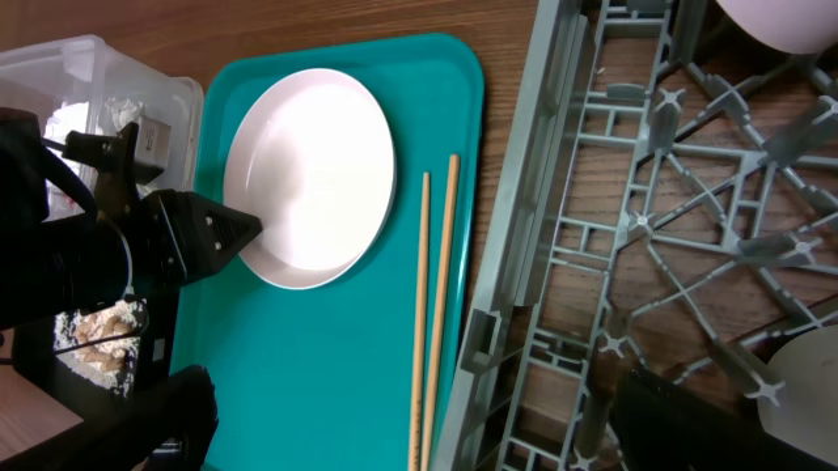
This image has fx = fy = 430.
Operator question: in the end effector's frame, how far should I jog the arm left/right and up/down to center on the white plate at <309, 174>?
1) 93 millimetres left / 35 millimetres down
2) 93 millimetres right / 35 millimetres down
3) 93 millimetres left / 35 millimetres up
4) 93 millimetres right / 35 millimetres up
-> 1
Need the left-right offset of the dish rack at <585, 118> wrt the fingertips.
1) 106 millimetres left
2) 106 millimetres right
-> 2
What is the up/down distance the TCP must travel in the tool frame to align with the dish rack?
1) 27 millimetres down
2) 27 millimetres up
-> 2
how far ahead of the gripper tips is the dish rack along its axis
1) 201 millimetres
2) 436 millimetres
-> 1
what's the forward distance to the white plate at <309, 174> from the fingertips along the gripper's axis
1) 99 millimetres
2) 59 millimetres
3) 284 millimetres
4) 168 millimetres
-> 3
